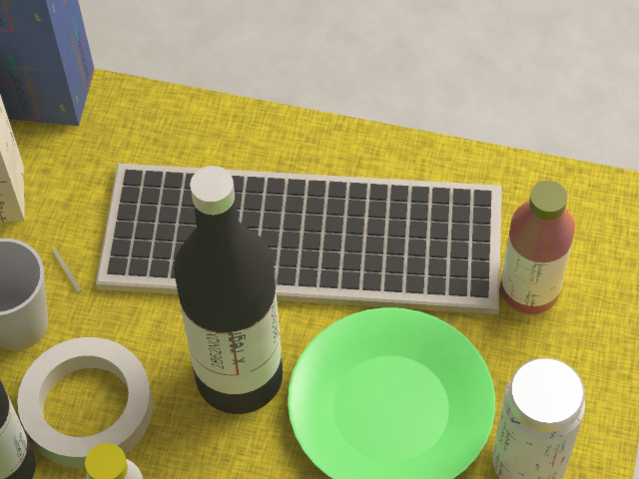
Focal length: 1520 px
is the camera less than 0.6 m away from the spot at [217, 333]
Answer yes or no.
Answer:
No.
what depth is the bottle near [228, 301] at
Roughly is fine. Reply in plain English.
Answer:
About 1.1 m.
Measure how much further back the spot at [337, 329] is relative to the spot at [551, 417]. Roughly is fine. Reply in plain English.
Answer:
Close to 0.2 m.
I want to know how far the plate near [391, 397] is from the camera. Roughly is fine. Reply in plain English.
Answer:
Close to 1.3 m.
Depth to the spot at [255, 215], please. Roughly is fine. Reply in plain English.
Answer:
Maybe 1.4 m.
